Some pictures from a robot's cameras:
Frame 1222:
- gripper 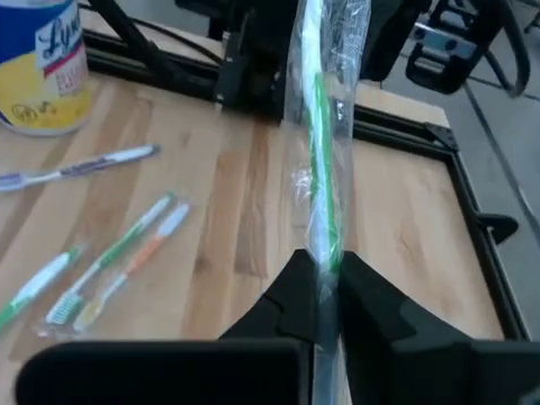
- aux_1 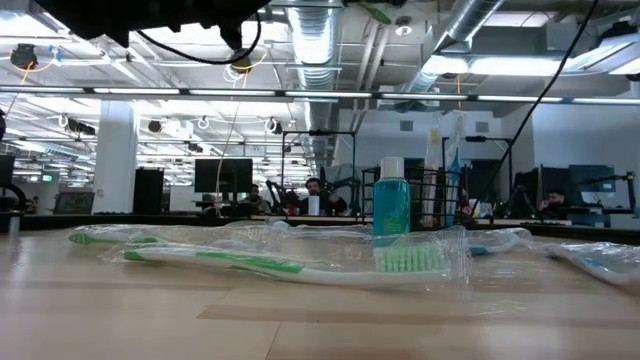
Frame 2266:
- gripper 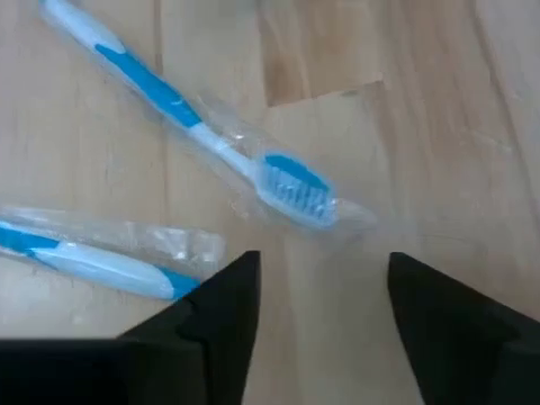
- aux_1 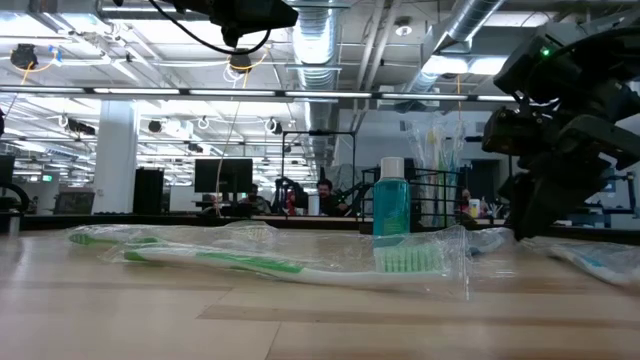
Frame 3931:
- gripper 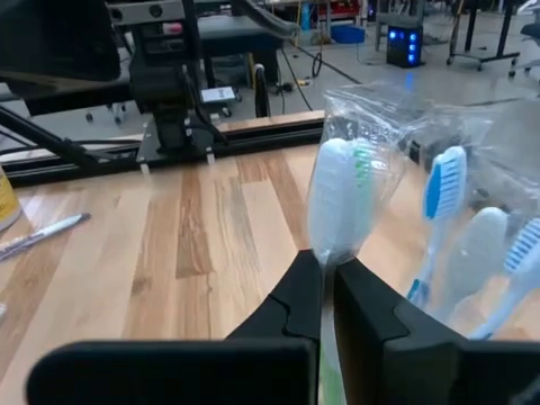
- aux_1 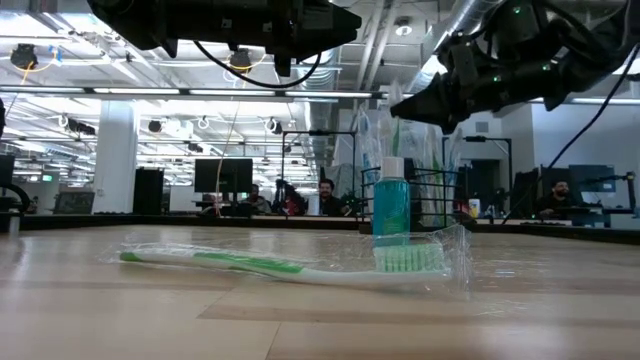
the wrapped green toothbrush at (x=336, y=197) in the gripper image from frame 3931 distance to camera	0.085m.
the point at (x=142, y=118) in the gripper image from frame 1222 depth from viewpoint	0.520m.
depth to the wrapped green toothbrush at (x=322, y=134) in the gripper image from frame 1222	0.100m.
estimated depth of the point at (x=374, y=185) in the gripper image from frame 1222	0.563m.
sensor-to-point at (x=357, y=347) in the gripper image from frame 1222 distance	0.075m.
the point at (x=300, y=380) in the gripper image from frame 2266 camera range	0.113m.
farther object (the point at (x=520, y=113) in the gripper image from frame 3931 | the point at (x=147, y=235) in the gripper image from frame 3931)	The point at (x=520, y=113) in the gripper image from frame 3931.
